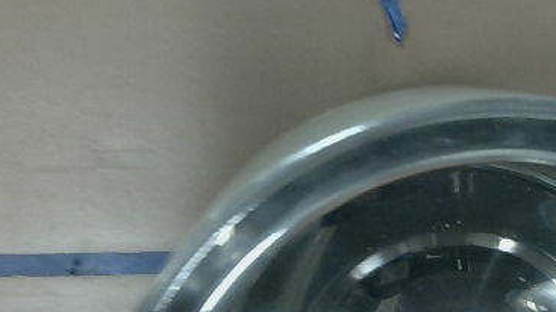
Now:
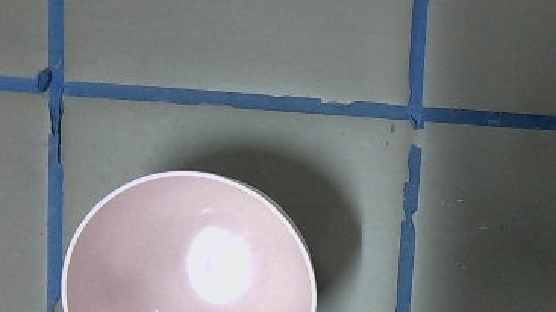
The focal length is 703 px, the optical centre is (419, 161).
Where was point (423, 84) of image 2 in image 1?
out of view
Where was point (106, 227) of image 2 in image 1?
out of view
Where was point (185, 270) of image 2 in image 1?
out of view
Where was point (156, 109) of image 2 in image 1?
out of view
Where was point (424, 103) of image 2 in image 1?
out of view
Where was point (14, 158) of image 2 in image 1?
out of view
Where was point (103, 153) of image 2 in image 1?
out of view
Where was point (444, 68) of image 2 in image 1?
out of view
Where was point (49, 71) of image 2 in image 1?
out of view
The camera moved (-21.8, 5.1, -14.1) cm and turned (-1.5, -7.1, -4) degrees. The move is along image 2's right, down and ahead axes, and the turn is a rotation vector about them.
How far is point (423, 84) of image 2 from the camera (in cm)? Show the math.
Same point in image 1: out of view, so can't triangulate
Estimated depth ~ 46.5 cm
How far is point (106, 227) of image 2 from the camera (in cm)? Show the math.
Same point in image 1: out of view, so can't triangulate
Estimated depth ~ 42.0 cm
